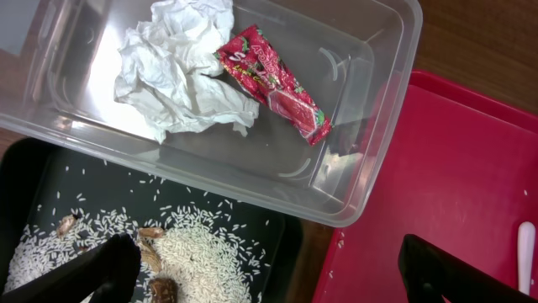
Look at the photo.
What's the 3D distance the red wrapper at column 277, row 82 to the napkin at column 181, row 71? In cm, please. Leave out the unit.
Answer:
9.4
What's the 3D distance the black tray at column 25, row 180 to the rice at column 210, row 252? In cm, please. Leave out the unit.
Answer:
18.7
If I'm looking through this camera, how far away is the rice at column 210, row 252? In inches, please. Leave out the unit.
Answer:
11.2
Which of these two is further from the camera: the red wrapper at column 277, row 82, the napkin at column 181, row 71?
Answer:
red wrapper
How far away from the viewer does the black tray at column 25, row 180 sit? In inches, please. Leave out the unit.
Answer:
9.9
